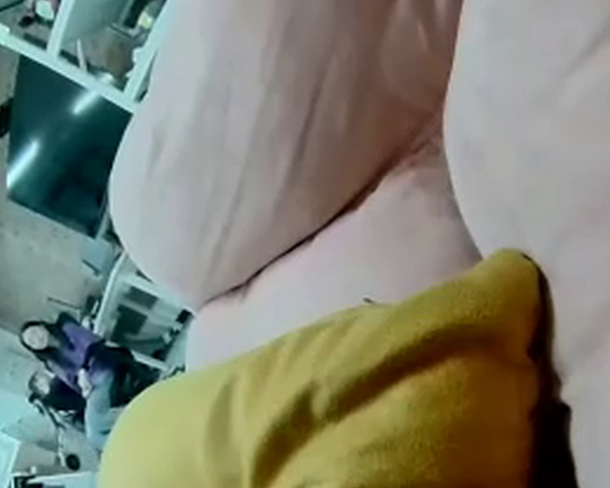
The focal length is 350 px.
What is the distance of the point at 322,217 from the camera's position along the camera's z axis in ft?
0.75

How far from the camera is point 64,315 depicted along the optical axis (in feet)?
7.39

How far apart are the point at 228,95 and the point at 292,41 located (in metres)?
0.05

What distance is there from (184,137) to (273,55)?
0.304 feet

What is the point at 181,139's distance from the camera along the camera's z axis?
0.812 feet

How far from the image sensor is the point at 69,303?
3.23 m

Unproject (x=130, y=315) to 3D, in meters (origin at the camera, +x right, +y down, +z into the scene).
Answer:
(-1.833, 0.650, 3.592)

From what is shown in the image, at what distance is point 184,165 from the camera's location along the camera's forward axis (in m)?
0.26

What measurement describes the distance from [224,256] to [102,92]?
1648 millimetres

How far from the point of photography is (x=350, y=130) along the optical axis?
0.619 ft

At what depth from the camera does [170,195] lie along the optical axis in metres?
0.28

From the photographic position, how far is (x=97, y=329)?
273.2 centimetres

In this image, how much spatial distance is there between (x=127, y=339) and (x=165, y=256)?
3945 mm

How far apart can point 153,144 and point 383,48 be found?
184mm

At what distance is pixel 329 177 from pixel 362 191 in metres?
0.02

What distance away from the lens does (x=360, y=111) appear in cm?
18.3

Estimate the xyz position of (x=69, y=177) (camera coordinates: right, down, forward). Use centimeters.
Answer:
(-142.7, -47.6, 213.0)

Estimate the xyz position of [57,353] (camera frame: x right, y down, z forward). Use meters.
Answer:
(-1.658, 0.596, 2.111)
